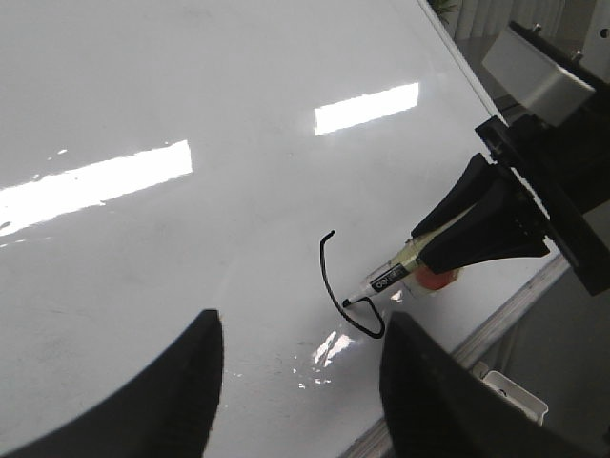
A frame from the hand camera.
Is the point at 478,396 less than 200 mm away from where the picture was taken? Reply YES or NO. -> YES
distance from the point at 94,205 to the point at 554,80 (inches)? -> 10 in
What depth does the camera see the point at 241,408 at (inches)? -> 11 in
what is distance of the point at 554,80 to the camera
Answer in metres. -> 0.23 m
